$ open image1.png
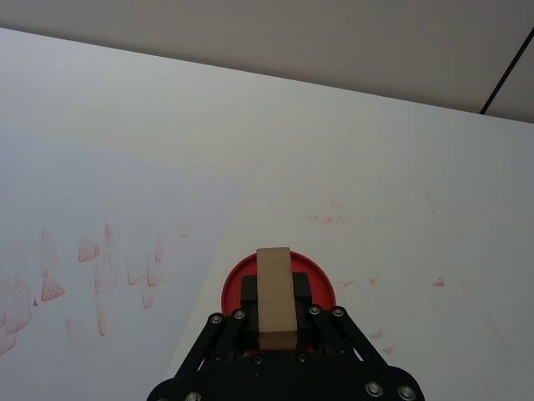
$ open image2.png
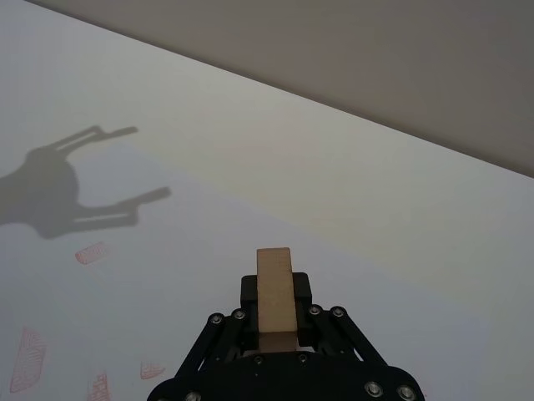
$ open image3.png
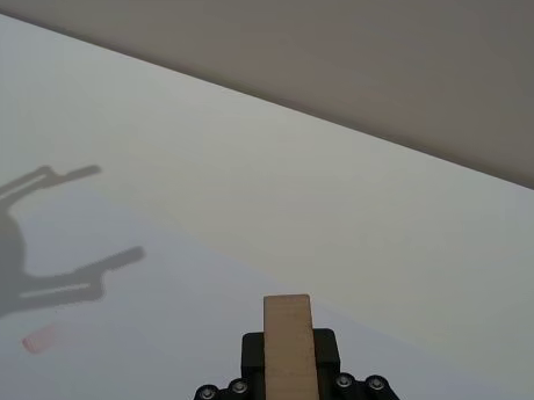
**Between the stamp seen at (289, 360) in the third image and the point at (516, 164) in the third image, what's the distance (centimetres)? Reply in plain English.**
27.2 cm or so.

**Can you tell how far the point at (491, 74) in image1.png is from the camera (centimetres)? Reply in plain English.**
The camera is 34.5 cm from the point at (491, 74) in image1.png.

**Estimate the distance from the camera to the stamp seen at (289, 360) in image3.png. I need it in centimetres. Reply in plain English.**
14.7 cm or so.

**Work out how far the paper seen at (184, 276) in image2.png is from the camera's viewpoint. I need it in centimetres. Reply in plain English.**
It's about 20.3 cm away.

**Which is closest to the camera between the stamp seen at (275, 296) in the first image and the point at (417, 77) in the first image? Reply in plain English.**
The stamp seen at (275, 296) in the first image is closer.

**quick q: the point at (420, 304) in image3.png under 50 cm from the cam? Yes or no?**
yes

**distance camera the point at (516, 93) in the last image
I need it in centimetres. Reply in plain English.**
31.1 cm or so.

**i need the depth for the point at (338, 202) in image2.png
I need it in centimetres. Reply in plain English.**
The point at (338, 202) in image2.png sits about 25.6 cm away.

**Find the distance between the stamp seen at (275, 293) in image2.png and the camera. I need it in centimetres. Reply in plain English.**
15.1 cm.

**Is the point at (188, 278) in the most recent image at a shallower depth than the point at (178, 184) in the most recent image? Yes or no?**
yes

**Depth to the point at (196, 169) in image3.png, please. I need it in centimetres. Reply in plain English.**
32.2 cm from the camera.

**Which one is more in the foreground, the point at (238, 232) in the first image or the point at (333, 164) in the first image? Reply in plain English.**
The point at (238, 232) in the first image.

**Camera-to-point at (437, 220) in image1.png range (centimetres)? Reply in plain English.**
Around 25.4 cm.

